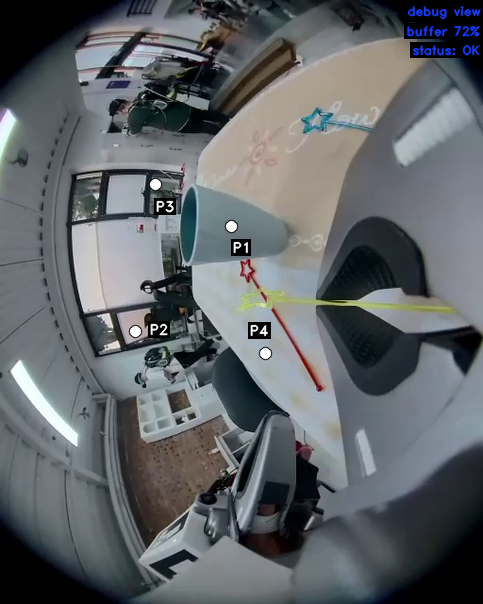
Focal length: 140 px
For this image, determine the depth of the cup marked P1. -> Looking through the camera, the cup marked P1 is about 0.12 meters away.
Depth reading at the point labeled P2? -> The distance between the lens and the point labeled P2 is 2.57 meters.
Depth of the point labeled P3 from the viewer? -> The photo places the point labeled P3 at a depth of 2.01 meters.
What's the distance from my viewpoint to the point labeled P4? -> The range from the camera to the point labeled P4 is 0.25 meters.
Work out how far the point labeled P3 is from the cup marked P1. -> The segment joining the point labeled P3 and the cup marked P1 has a length of 3.36 meters.
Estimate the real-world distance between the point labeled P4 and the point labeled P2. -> distance from the point labeled P4 to the point labeled P2 is roughly 3.37 meters
